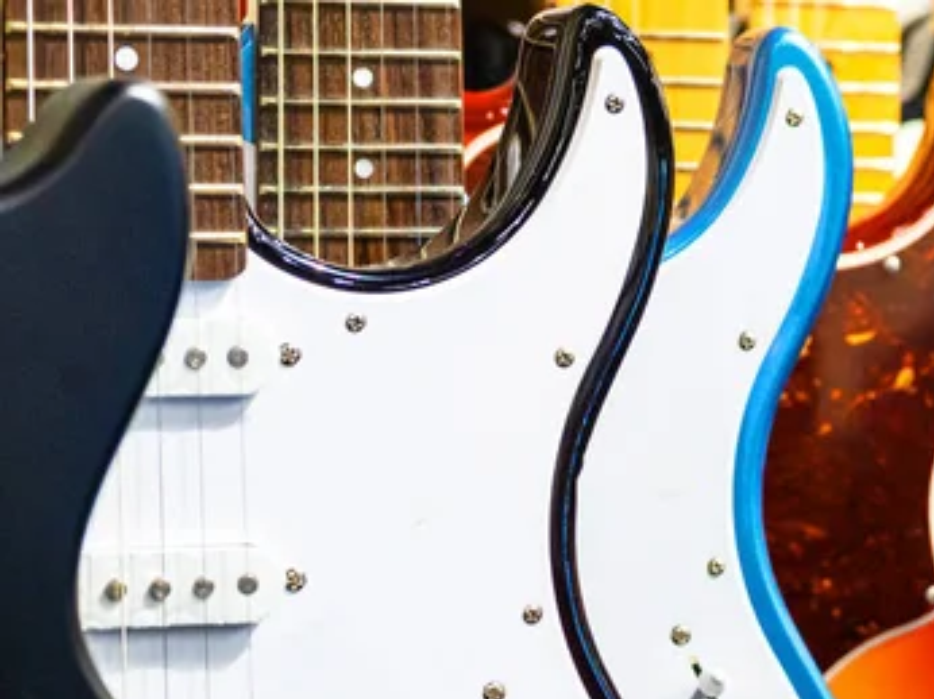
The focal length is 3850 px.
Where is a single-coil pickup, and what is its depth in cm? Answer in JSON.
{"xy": [176, 589], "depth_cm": 104.3}
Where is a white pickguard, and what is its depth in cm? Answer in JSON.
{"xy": [425, 619], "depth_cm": 107.7}
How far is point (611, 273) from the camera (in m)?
1.101
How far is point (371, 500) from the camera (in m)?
1.072
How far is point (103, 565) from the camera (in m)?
1.033
